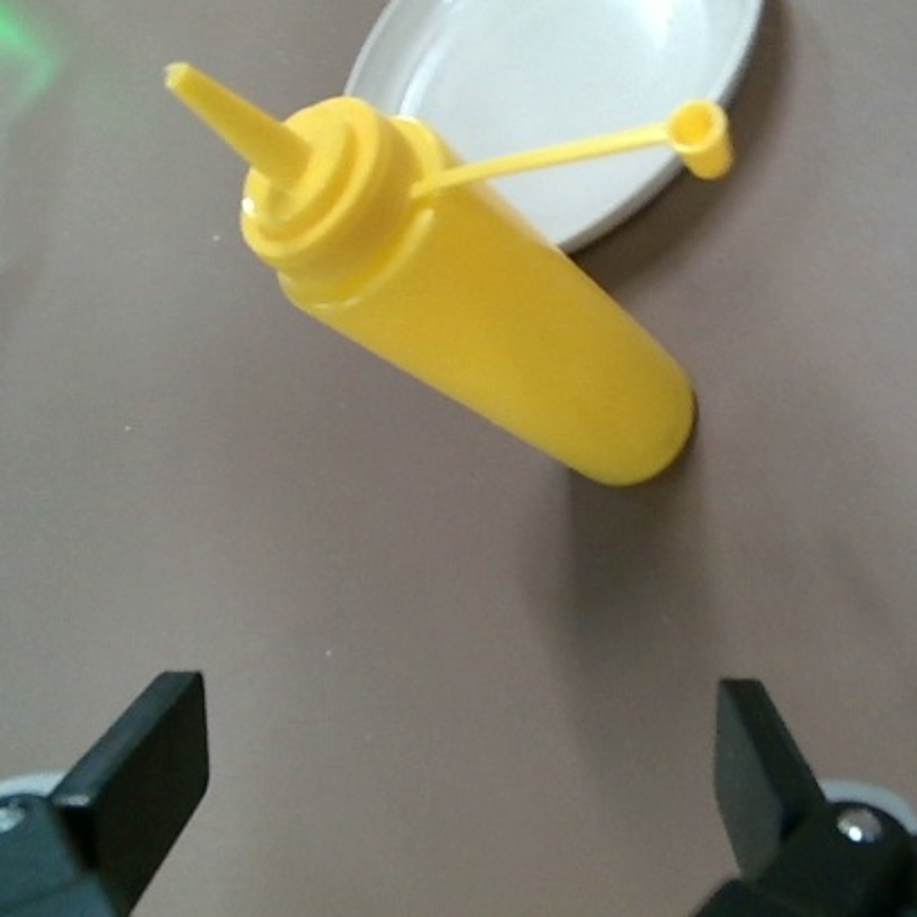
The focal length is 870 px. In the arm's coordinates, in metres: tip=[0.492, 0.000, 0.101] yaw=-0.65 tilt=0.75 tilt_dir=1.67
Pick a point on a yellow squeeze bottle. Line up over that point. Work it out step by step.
Yellow squeeze bottle: at (468, 302)
Where the gripper would land: (682, 713)
Error right in the picture ≈ 0.007 m, ignoring height (the point only appears left of the landing spot because of the viewpoint)
Error up in the picture ≈ 0.077 m
Picture right, in the arm's axes = (cos(yaw), sin(yaw)) = (cos(-0.65), sin(-0.65)) = (0.796, -0.605)
Picture up, in the arm's axes = (-sin(yaw), cos(yaw)) = (0.605, 0.796)
Move = error right × picture right + error up × picture up = 0.007 × (0.796, -0.605) + 0.077 × (0.605, 0.796) = (0.052, 0.057) m
New position = tip + move = (0.492, 0.000) + (0.052, 0.057) = (0.544, 0.057) m
Length of the move = √(0.052² + 0.057²) = 0.077 m
Lined up before moving (within 0.02 m)? 0.077 ≥ 0.02, so no
